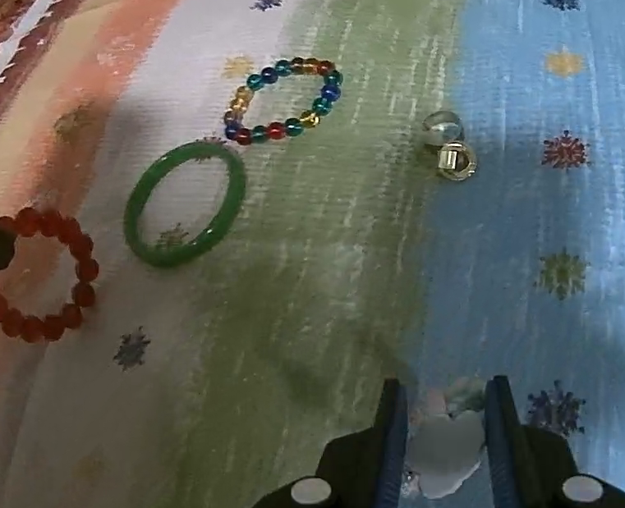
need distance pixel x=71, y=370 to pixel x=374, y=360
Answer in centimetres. About 16.3 cm
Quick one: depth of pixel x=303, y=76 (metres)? About 0.278 m
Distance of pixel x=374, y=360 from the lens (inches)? About 7.6 in
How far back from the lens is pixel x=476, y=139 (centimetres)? About 22.3 cm
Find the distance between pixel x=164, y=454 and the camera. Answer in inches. About 8.0 in
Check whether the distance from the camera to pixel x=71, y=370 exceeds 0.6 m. No
